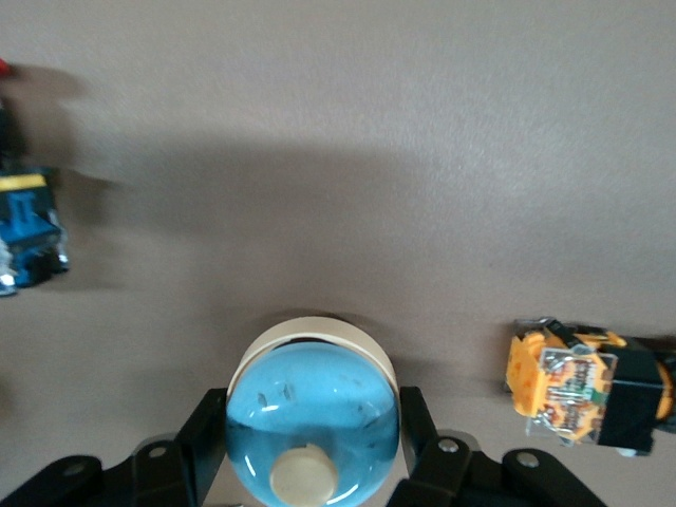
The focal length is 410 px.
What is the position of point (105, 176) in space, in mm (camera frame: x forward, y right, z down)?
(149, -86, -29)

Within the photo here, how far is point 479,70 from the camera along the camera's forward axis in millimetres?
139

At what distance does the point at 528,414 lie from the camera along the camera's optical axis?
14.0cm

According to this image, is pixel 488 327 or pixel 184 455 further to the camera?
pixel 488 327

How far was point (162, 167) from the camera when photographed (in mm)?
148

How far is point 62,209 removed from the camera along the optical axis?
152 mm

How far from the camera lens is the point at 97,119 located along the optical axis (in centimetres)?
14.5

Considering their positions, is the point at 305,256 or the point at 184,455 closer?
the point at 184,455

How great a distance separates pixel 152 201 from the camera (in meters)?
0.15

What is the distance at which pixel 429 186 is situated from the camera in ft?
0.48

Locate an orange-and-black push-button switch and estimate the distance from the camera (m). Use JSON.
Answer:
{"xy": [582, 388], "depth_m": 0.134}

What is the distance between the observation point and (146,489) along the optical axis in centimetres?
9.0

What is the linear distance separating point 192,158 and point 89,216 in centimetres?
4.6

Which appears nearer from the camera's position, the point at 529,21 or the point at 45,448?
the point at 529,21

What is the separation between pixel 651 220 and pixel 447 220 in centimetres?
7.5

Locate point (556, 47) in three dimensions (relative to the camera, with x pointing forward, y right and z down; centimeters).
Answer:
(13.7, 7.3, -7.1)

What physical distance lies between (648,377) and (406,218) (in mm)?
95

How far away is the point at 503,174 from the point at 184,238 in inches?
4.70
